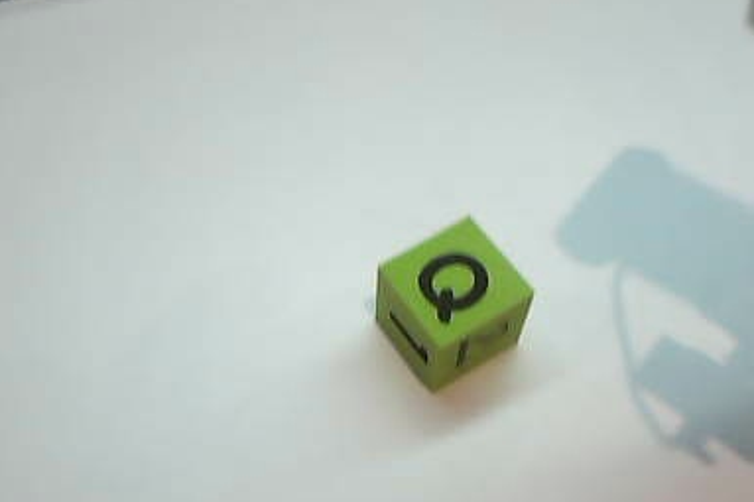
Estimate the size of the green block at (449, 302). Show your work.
Actual size ≈ 6.9 cm
Edges: (389, 338), (512, 266)
Apparent size = √((512 − 389)² + (338 − 266)²) = 143 px
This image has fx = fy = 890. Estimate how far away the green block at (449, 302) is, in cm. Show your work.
Depth = focal length × actual size / apparent size = 890 × 6.9 / 143 = 42.9 cm
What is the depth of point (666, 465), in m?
0.406
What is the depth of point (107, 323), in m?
0.452
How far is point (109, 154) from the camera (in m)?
0.512
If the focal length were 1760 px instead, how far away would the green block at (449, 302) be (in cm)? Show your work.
Depth = focal length × actual size / apparent size = 1760 × 6.9 / 143 = 84.9 cm
